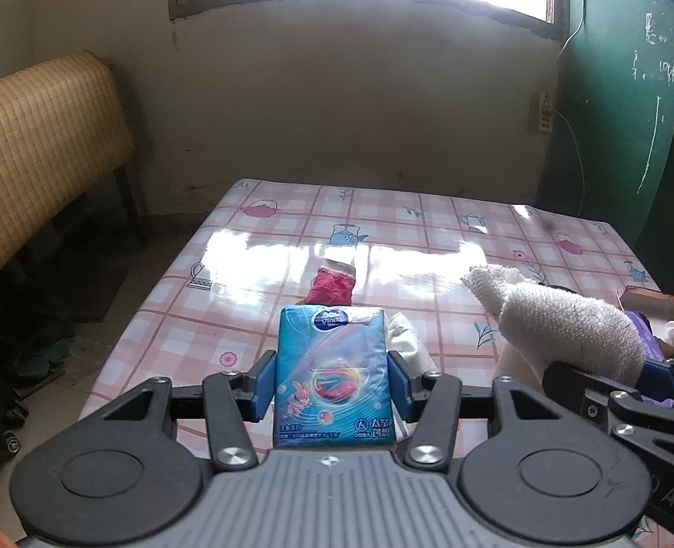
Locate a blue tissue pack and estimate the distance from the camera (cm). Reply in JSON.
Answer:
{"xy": [333, 374], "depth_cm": 12.9}

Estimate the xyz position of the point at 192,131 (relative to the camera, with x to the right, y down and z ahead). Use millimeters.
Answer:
(-523, -525, 1030)

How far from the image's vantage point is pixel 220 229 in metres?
0.505

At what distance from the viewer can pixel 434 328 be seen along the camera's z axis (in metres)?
0.363

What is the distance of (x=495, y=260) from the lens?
0.463 meters

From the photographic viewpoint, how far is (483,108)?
983 mm

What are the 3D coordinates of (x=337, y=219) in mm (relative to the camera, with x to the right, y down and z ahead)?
(0, -91, 541)

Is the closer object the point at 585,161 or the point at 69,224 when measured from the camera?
the point at 69,224

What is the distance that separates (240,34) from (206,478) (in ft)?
3.848

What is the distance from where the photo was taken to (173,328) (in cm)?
34.6

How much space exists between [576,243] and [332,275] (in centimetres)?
50.8

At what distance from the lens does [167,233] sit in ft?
4.163

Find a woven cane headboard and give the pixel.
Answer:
(48, 151)

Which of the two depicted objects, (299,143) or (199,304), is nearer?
(199,304)

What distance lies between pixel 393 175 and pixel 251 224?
78.6cm

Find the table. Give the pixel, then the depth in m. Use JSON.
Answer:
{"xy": [289, 229], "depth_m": 0.513}

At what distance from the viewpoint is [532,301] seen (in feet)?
0.420

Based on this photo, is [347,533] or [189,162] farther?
[189,162]

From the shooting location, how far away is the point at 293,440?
0.113 metres

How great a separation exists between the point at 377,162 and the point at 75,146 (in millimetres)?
1006
